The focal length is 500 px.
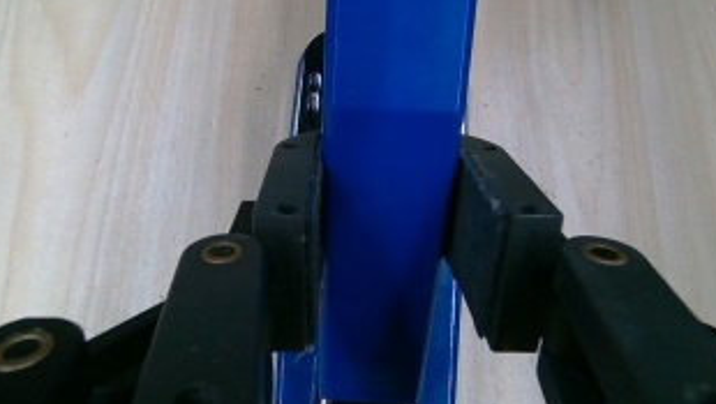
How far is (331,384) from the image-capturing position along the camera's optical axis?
0.103 meters

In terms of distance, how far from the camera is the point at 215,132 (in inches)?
6.68

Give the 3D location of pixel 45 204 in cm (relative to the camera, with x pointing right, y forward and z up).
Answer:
(-10.3, 16.2, -0.1)

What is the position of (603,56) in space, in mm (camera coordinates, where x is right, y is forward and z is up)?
(89, 180, 53)

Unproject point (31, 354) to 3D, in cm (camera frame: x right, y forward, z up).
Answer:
(-3.8, 5.8, -1.8)

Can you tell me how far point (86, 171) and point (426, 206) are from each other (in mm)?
131

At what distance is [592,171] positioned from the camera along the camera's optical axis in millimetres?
167

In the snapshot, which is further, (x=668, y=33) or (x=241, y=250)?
(x=668, y=33)

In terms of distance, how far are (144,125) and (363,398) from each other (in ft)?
0.393

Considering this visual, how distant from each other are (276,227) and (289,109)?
0.105 m

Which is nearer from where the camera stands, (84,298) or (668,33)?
(84,298)

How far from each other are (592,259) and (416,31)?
0.042m

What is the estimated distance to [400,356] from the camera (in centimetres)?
9.9

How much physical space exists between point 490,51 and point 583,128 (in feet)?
0.137

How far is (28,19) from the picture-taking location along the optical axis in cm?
18.1

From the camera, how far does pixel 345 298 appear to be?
9.3cm

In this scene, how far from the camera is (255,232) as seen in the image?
0.075 meters

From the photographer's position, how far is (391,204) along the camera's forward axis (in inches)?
3.33

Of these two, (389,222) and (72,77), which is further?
(72,77)

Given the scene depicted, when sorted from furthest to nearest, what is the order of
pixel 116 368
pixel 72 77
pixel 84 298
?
1. pixel 72 77
2. pixel 84 298
3. pixel 116 368

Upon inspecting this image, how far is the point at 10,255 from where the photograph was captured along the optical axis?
6.21 inches

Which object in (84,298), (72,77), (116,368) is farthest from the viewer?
(72,77)

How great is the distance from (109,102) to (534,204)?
154 millimetres
